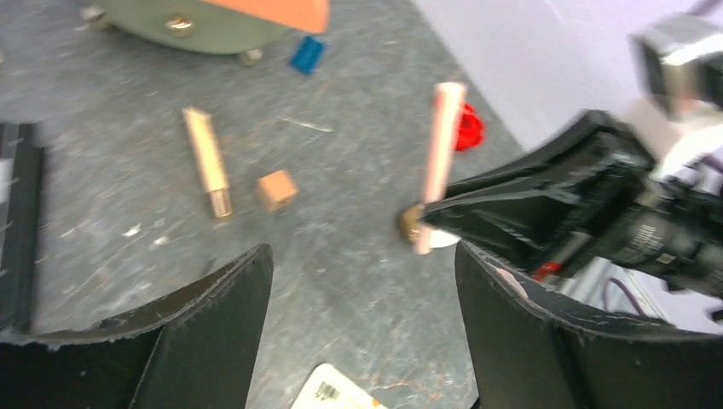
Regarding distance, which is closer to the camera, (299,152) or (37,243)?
(37,243)

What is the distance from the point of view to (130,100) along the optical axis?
1.237ft

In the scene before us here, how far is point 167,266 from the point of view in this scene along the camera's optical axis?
333 mm

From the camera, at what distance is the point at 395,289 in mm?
433

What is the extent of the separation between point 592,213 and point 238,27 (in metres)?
0.38

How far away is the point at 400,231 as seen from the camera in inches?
18.50

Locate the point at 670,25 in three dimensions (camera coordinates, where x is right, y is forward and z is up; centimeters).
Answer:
(15.1, 18.1, 8.9)

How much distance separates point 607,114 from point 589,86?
446mm

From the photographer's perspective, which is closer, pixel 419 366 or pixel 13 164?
pixel 13 164

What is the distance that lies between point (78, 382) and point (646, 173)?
0.780ft

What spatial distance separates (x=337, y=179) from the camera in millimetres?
457

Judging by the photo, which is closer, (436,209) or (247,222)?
(436,209)

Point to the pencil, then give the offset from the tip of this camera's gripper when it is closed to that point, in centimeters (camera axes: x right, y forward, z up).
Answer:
(443, 146), offset (4.8, 7.4, 5.5)

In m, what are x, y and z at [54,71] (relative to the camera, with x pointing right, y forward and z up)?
(-0.304, 0.355, 0.131)

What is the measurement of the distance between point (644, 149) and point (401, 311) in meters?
0.29

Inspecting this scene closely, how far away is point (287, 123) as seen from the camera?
1.498 feet

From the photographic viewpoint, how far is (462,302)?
0.444ft

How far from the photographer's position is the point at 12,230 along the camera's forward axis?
0.866ft
